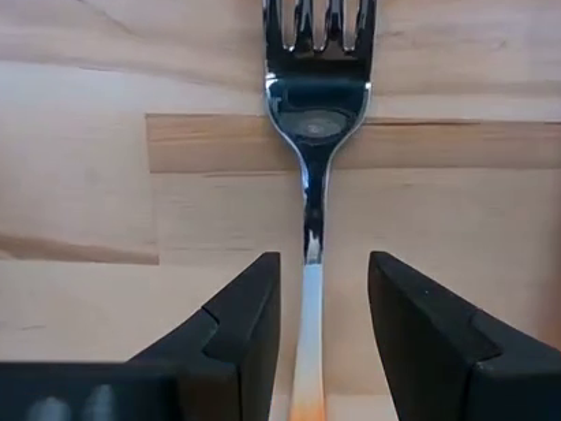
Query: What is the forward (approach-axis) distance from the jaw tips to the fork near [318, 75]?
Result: 0.6 in.
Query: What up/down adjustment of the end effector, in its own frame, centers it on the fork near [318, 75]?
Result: Up: 1.8 in.
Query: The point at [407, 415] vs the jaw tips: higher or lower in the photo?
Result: Lower.
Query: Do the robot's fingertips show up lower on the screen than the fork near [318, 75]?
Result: Yes.
